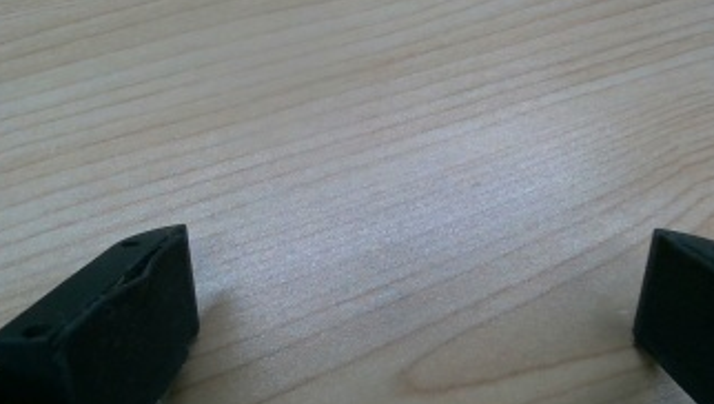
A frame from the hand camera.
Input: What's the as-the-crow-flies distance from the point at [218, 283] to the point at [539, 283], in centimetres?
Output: 6.9 centimetres.
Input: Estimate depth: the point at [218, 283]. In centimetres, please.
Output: 10.4 centimetres.
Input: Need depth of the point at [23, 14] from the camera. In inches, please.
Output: 5.7 inches.
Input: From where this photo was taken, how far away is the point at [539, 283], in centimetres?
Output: 10.2 centimetres.
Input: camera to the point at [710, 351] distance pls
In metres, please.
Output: 0.070 metres.
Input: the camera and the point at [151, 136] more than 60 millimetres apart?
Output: Yes.
